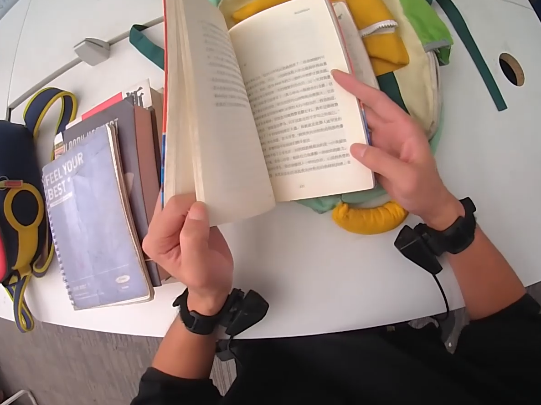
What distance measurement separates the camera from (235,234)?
347mm

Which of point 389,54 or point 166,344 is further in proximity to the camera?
point 166,344

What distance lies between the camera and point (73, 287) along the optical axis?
0.28 metres

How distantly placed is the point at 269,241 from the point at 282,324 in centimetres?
10.6

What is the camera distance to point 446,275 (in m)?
0.30

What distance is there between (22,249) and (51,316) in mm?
175

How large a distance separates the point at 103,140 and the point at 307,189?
9.00 inches

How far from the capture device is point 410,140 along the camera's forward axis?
21.7 centimetres

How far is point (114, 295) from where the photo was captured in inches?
10.51

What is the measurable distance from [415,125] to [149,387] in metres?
0.44

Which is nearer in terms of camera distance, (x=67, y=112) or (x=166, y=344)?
(x=166, y=344)

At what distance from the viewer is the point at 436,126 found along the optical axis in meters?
0.25

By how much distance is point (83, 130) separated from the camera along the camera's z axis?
11.29 inches

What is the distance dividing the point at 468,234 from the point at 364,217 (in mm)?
118

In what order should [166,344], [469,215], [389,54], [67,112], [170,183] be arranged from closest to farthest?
1. [170,183]
2. [469,215]
3. [389,54]
4. [166,344]
5. [67,112]

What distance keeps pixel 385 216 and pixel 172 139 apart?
0.23 m

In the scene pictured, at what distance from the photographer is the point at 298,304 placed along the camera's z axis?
1.062 feet

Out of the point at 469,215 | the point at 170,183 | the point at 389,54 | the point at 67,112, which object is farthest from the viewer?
the point at 67,112

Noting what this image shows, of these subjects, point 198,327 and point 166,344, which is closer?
point 198,327

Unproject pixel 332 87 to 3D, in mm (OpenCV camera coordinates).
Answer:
(59, -109, 245)

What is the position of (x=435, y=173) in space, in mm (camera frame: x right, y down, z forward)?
(147, -27, 217)

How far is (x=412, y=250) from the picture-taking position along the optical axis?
0.27m

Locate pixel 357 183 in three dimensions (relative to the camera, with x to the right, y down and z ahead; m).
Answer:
(0.083, -0.018, 0.259)
